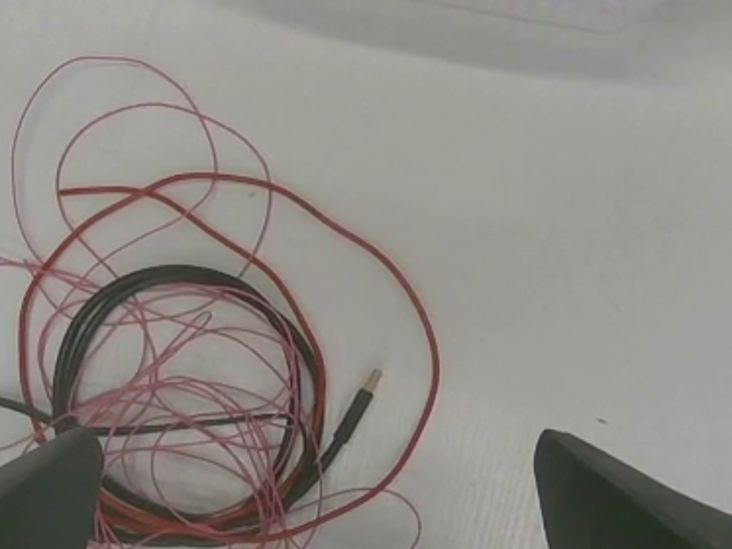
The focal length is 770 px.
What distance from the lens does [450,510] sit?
0.36 meters

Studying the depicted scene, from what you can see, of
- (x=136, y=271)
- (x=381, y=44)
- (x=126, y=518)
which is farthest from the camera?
(x=381, y=44)

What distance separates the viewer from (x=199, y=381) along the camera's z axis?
15.09 inches

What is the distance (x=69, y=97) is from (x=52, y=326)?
0.13 metres

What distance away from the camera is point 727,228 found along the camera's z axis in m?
0.40

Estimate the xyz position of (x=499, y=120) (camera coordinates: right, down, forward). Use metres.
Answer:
(0.070, -0.080, 0.420)

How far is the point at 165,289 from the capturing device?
40.0 centimetres

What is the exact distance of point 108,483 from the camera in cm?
37.1

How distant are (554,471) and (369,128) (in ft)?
1.01

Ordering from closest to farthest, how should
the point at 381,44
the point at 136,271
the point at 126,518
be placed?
the point at 126,518 → the point at 136,271 → the point at 381,44

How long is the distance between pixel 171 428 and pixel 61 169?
0.523ft

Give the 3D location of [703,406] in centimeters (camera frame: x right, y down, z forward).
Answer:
(16.3, 6.5, 37.5)

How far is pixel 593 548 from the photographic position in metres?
0.12

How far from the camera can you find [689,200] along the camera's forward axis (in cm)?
40.4

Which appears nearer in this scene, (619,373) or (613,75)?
(619,373)

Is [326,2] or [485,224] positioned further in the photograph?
[326,2]

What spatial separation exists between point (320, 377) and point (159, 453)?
0.09 metres

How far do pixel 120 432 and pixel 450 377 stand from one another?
168 millimetres

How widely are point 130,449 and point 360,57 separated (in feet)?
0.80

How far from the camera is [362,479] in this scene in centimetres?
37.0

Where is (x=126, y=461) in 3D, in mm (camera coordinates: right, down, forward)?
(-122, 95, 374)

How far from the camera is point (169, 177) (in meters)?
0.42
